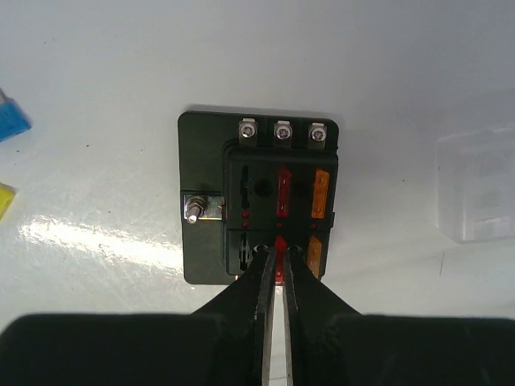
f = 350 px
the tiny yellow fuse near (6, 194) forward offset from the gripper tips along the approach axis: 24 mm
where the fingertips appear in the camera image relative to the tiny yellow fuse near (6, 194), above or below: below
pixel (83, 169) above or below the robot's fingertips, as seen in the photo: above
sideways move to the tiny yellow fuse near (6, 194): left: 120 mm
